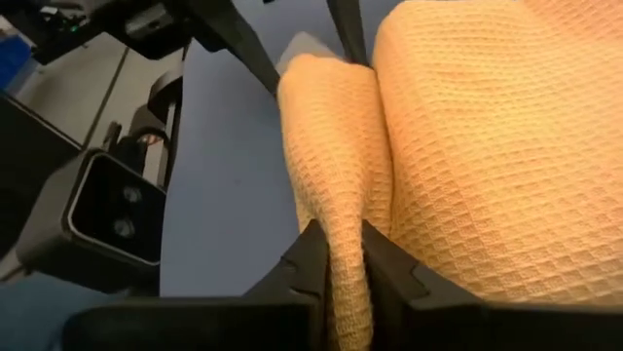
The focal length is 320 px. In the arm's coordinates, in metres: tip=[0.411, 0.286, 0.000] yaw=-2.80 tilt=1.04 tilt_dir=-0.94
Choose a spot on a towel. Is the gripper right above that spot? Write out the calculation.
Towel: at (340, 195)
Going straight down, the gripper lands at: (342, 230)
Offset right in the picture ≈ 0.007 m
Offset up in the picture ≈ 0.001 m
Picture right, in the arm's axes = (cos(yaw), sin(yaw)) = (cos(-2.80), sin(-2.80)) = (-0.942, -0.335)
Picture up, in the arm's axes = (-sin(yaw), cos(yaw)) = (0.335, -0.942)
Move = offset right × picture right + offset up × picture up = 0.007 × (-0.942, -0.335) + 0.001 × (0.335, -0.942) = (-0.006, -0.003) m
Goal = tip + move = (0.411, 0.286) + (-0.006, -0.003) = (0.405, 0.283) m
Distance to move = √((-0.006)² + (-0.003)²) = 0.007 m
Lined up (within 0.02 m)? 0.007 < 0.02, so yes
